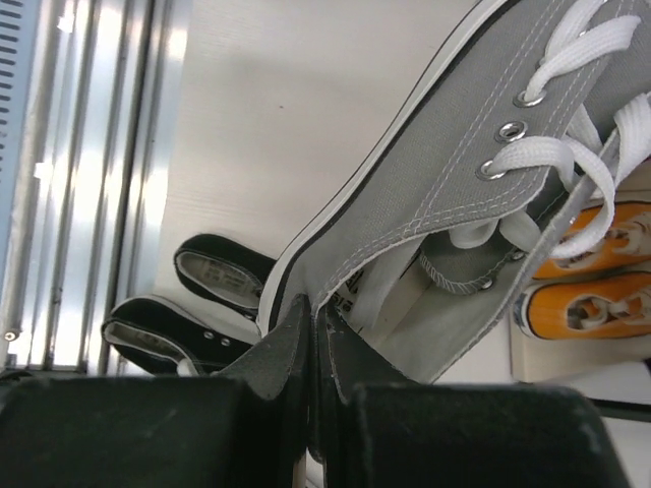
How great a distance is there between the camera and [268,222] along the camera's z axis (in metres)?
0.426

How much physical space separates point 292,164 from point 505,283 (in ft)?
1.071

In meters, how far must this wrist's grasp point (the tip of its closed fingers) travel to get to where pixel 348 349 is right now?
0.059

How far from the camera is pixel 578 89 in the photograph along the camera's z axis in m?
0.114

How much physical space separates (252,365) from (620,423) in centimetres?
67.9

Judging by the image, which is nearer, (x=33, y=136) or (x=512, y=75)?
(x=512, y=75)

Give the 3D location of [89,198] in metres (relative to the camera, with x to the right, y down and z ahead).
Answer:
(-0.228, -0.047, 0.381)

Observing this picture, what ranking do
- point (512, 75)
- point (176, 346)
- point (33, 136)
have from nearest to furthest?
point (512, 75), point (176, 346), point (33, 136)

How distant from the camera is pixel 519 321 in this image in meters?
0.459

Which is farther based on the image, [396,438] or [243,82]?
[243,82]

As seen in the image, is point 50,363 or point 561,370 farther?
point 561,370

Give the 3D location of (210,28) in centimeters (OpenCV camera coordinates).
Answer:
(-11.9, -22.6, 40.8)

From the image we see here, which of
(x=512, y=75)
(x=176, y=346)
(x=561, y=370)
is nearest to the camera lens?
(x=512, y=75)

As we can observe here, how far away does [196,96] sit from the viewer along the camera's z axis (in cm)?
40.6

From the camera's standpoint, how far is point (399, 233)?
119 millimetres

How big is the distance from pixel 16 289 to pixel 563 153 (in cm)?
43.9

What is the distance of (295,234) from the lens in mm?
435

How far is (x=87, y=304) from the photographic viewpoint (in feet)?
1.257

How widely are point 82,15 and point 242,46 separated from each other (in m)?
0.150

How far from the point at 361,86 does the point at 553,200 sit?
0.372 m

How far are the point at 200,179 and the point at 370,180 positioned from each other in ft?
1.001

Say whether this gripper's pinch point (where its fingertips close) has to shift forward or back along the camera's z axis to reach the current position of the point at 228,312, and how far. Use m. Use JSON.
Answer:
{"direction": "forward", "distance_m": 0.265}

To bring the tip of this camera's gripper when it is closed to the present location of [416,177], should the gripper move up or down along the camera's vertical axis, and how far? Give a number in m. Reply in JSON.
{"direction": "up", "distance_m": 0.042}

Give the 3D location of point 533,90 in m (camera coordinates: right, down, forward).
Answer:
(0.064, -0.048, 0.122)

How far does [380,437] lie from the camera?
0.102 feet

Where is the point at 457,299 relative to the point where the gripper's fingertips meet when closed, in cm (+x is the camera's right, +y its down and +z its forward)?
(5.3, -0.1, 0.1)

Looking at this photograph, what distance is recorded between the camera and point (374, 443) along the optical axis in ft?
0.102
